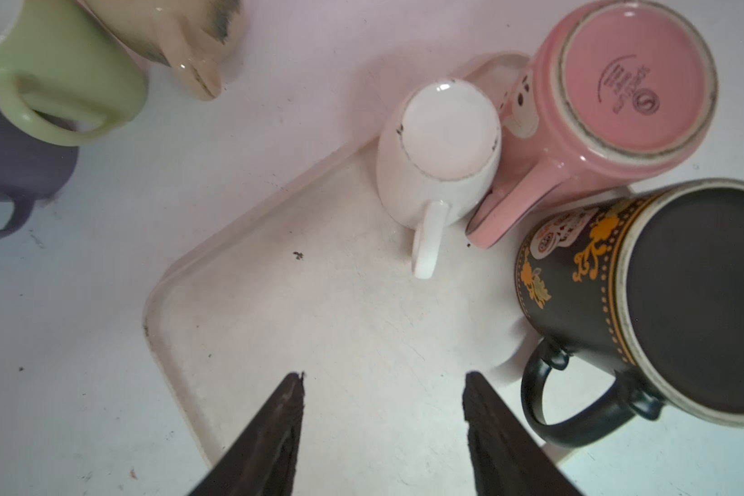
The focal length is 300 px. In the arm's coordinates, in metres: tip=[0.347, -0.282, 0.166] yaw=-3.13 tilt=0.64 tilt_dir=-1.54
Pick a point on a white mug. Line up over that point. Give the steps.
White mug: pixel (440, 150)
Spot straight below the gripper: (382, 322)
Offset right in the image ≈ 0.030 m
Offset up in the image ≈ 0.093 m
Image right, in the arm's axes = (cos(yaw), sin(yaw)) = (cos(-3.13), sin(-3.13)) = (-1.000, -0.012)
Image up, in the arm's axes = (-sin(yaw), cos(yaw)) = (0.012, -1.000)
Move = offset right × image right + offset up × image up = 0.030 × (-1.000, -0.012) + 0.093 × (0.012, -1.000) = (-0.029, -0.093) m
Target = tip + move = (0.347, -0.282) + (-0.029, -0.093) = (0.318, -0.375) m
Length of the move = √((-0.029)² + (-0.093)²) = 0.097 m
Lined up before moving (within 0.02 m)? 0.097 ≥ 0.02, so no
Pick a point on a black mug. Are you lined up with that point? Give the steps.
Black mug: pixel (717, 300)
Spot straight below the gripper: (382, 322)
Offset right in the image ≈ 0.152 m
Offset up in the image ≈ 0.022 m
Image right, in the arm's axes = (cos(yaw), sin(yaw)) = (cos(-3.13), sin(-3.13)) = (-1.000, -0.012)
Image up, in the arm's axes = (-sin(yaw), cos(yaw)) = (0.012, -1.000)
Move = offset right × image right + offset up × image up = 0.152 × (-1.000, -0.012) + 0.022 × (0.012, -1.000) = (-0.152, -0.024) m
Target = tip + move = (0.347, -0.282) + (-0.152, -0.024) = (0.195, -0.306) m
Length of the move = √((-0.152)² + (-0.024)²) = 0.154 m
Lined up (within 0.02 m)? 0.154 ≥ 0.02, so no
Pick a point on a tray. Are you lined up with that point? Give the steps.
Tray: pixel (322, 329)
Spot straight below the gripper: (382, 322)
Offset right in the image ≈ -0.048 m
Offset up in the image ≈ -0.005 m
Image right, in the arm's axes = (cos(yaw), sin(yaw)) = (cos(-3.13), sin(-3.13)) = (-1.000, -0.012)
Image up, in the arm's axes = (-sin(yaw), cos(yaw)) = (0.012, -1.000)
Move = offset right × image right + offset up × image up = -0.048 × (-1.000, -0.012) + (-0.005) × (0.012, -1.000) = (0.048, 0.006) m
Target = tip + move = (0.347, -0.282) + (0.048, 0.006) = (0.395, -0.276) m
Length of the move = √(0.048² + 0.006²) = 0.048 m
Lined up (within 0.02 m)? 0.048 ≥ 0.02, so no
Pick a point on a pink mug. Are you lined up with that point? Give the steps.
Pink mug: pixel (633, 89)
Spot straight below the gripper: (382, 322)
Offset right in the image ≈ 0.121 m
Offset up in the image ≈ 0.116 m
Image right, in the arm's axes = (cos(yaw), sin(yaw)) = (cos(-3.13), sin(-3.13)) = (-1.000, -0.012)
Image up, in the arm's axes = (-sin(yaw), cos(yaw)) = (0.012, -1.000)
Move = offset right × image right + offset up × image up = 0.121 × (-1.000, -0.012) + 0.116 × (0.012, -1.000) = (-0.120, -0.117) m
Target = tip + move = (0.347, -0.282) + (-0.120, -0.117) = (0.227, -0.399) m
Length of the move = √((-0.120)² + (-0.117)²) = 0.168 m
Lined up (within 0.02 m)? 0.168 ≥ 0.02, so no
